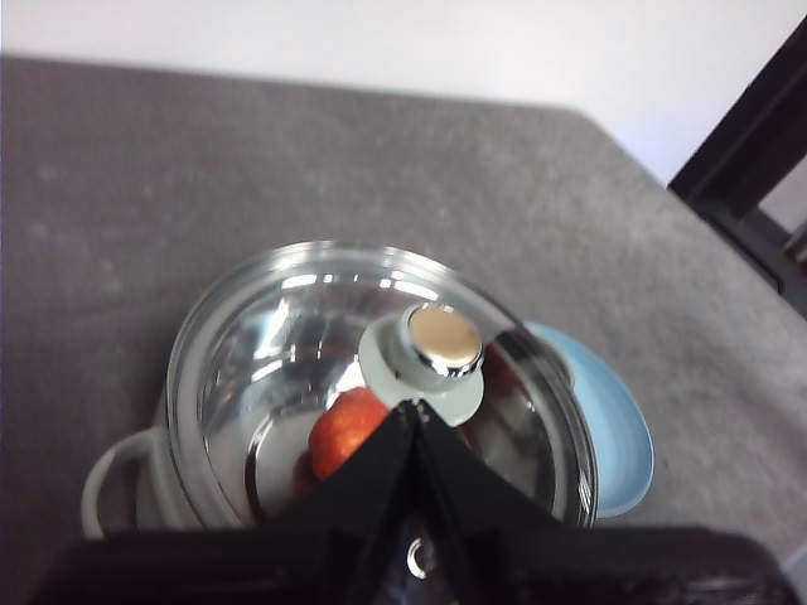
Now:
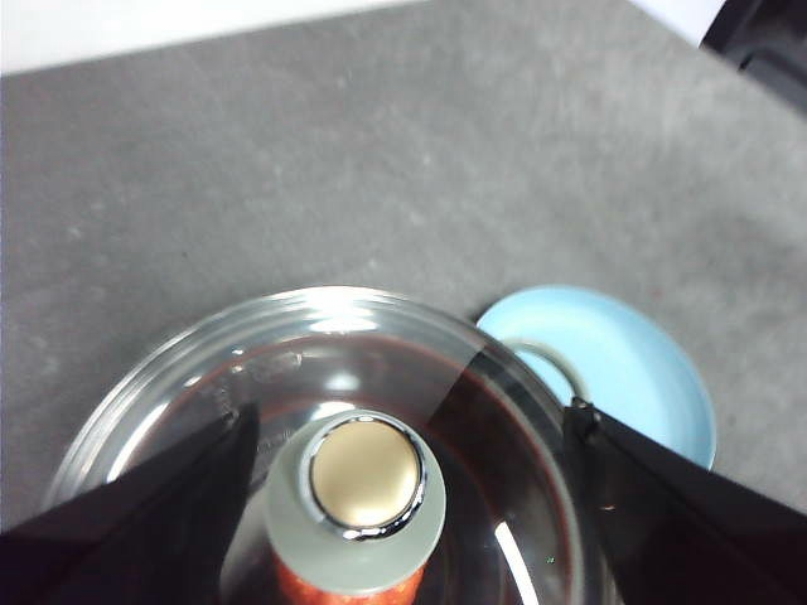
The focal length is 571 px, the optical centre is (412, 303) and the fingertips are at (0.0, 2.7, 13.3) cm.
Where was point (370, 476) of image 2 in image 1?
[445, 339]
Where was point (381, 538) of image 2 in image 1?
[452, 377]
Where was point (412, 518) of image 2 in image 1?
[467, 379]
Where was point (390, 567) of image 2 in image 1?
[449, 408]
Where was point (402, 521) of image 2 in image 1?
[467, 370]
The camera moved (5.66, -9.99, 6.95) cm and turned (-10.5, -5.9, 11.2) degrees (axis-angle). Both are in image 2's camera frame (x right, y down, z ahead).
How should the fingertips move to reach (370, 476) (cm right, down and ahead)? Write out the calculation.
Same point in image 1: (445, 339)
Lens distortion: small
With the camera's turn undone = (445, 339) rotated by (10.5, 5.9, -11.2) degrees = (501, 221)
Shift in y = 221 − 476 = -255 px
Pixels from centre = 221 − 303 = -82 px
Depth = (focal length × move down − pixels from centre × move ahead) ÷ shift = (571 × (-9.99) − (-82) × 6.95) ÷ (-255) = (-5704.29 − (-569.9)) ÷ (-255) = -5134.39 ÷ (-255) = 20.1 cm
Right of the camera = (x − centre x) × depth ÷ focal length = (370 − 412) × 20.1 ÷ 571 = -1.5 cm
Down from the camera = (y − centre y) × depth ÷ focal length = (476 − 303) × 20.1 ÷ 571 = 6.1 cm
Offset = (right, down, depth) − fingertips = (-1.5, 6.1, 20.1) − (0.0, 2.7, 13.3) = (-1.5, 3.4, 6.8) cm
Would the fingertips close on that exact spot? no
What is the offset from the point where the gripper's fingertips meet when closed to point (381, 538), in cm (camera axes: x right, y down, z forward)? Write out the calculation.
Same point in image 1: (452, 377)
Lens distortion: small
With the camera's turn undone = (452, 377) rotated by (10.5, 5.9, -11.2) degrees = (515, 258)
Shift in y = 258 − 538 = -280 px
Pixels from centre = 258 − 303 = -45 px
Depth = (focal length × move down − pixels from centre × move ahead) ÷ shift = (571 × (-9.99) − (-45) × 6.95) ÷ (-280) = (-5704.29 − (-312.75)) ÷ (-280) = -5391.54 ÷ (-280) = 19.3 cm
Right of the camera = (x − centre x) × depth ÷ focal length = (381 − 412) × 19.3 ÷ 571 = -1.0 cm
Down from the camera = (y − centre y) × depth ÷ focal length = (538 − 303) × 19.3 ÷ 571 = 7.9 cm
Offset = (right, down, depth) − fingertips = (-1.0, 7.9, 19.3) − (0.0, 2.7, 13.3) = (-1.0, 5.2, 6.0) cm
Would the fingertips close on that exact spot? no
